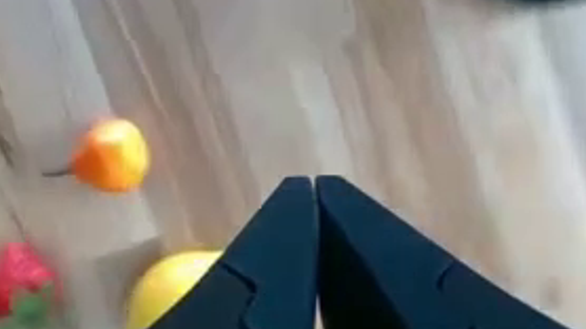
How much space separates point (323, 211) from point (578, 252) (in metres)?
0.332

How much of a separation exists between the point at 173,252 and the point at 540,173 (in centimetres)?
19.8

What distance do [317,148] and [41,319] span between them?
154mm

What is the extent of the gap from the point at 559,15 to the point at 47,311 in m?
0.301

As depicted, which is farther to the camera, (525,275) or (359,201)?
(525,275)

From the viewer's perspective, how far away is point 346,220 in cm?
8.8

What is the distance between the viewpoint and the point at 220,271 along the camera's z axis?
0.241 ft

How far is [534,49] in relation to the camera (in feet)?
1.206

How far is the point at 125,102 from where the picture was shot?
1.054ft

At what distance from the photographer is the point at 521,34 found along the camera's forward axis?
1.198ft

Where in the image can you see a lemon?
(171, 289)

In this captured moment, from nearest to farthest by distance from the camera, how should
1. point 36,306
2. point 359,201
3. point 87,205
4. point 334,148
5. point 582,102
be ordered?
1. point 359,201
2. point 36,306
3. point 87,205
4. point 334,148
5. point 582,102

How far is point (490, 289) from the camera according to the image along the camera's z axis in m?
0.071

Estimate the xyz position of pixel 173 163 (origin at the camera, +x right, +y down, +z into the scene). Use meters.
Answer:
(-0.057, -0.001, 0.330)

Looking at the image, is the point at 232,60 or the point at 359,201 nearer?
the point at 359,201

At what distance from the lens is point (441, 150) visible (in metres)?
0.361

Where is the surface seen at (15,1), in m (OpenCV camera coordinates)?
(-0.129, -0.076, 0.305)

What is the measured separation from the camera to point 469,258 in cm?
37.1
